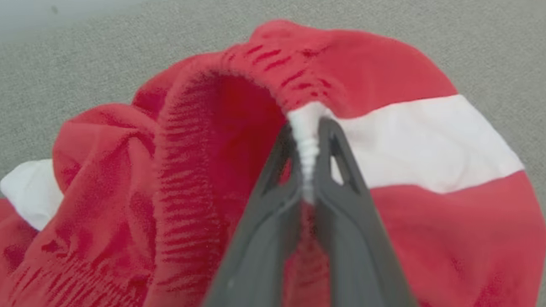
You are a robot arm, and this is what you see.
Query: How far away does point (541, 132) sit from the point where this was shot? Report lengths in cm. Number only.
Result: 33.2
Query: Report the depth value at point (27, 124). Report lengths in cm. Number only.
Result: 27.0
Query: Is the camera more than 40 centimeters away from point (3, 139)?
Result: no
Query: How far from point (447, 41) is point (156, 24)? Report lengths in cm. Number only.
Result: 26.4
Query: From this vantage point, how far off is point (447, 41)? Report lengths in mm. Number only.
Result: 374
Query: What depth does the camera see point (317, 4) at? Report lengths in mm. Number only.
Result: 378
